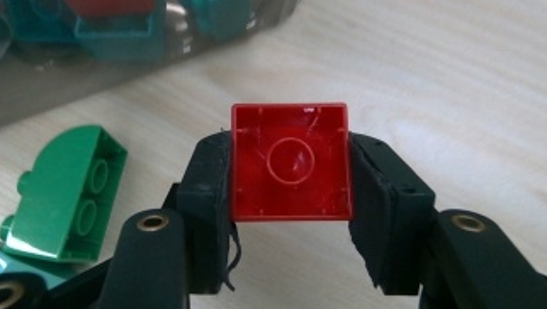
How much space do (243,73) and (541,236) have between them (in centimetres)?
14.6

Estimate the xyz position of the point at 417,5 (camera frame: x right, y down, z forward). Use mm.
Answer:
(75, -78, 192)

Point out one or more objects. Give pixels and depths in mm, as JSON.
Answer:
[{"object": "green brick", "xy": [70, 196], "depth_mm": 122}, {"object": "red brick", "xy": [289, 163], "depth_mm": 99}]

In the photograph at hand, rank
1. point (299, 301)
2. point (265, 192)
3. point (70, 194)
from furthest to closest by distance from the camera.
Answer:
point (299, 301), point (70, 194), point (265, 192)

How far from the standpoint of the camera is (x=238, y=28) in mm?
170

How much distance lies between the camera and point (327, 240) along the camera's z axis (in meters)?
0.15

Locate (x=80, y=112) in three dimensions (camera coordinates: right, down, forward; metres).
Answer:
(-0.088, -0.019, 0.163)

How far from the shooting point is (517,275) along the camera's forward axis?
5.8 centimetres

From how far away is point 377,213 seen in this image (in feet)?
0.26

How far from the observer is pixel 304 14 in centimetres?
18.6

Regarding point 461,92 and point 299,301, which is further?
point 461,92

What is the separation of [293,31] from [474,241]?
0.14 m

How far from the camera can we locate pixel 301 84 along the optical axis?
174 mm

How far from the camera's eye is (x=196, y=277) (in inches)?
3.03

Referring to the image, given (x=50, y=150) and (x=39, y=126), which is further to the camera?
(x=39, y=126)

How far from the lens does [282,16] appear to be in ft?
0.59

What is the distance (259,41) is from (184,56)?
0.04 meters

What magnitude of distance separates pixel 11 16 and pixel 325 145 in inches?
5.80
